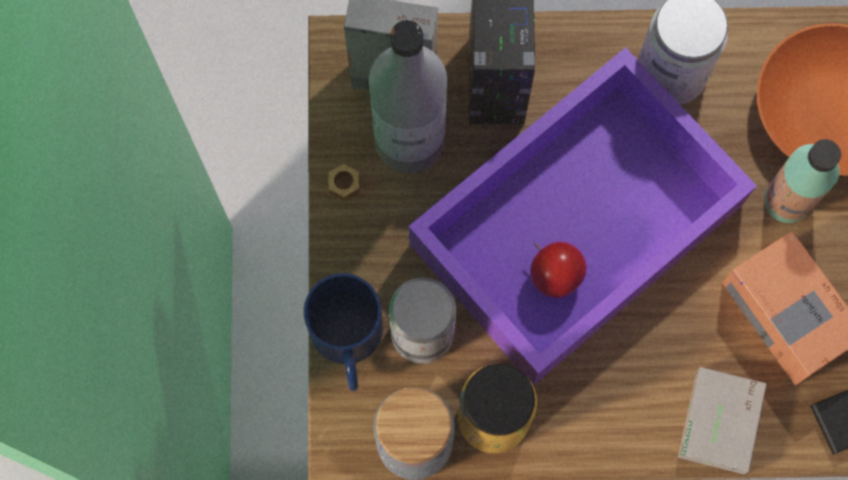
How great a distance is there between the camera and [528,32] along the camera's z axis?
1.55 metres

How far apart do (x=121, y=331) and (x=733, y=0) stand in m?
1.50

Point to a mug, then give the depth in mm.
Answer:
(344, 321), 1647 mm

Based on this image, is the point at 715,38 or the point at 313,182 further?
the point at 313,182

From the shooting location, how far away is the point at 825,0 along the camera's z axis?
2.75m

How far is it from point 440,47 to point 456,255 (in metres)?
0.24

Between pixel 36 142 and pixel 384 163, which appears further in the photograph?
pixel 384 163

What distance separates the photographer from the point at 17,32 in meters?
1.23

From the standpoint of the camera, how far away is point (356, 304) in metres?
1.65

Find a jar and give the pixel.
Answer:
(414, 432)

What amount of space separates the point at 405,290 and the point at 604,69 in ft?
1.07

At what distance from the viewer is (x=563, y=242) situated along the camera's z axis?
1.62 metres

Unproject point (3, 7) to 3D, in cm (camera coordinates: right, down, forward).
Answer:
(-31.9, -17.7, 118.8)

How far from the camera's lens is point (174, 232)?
2.01m

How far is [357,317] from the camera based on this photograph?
5.407 ft

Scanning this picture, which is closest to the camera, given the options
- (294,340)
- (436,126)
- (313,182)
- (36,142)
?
(36,142)

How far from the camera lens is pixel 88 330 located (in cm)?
147.3

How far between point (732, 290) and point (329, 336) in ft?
1.40

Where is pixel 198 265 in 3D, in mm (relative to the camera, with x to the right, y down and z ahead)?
(-321, 36, 2225)
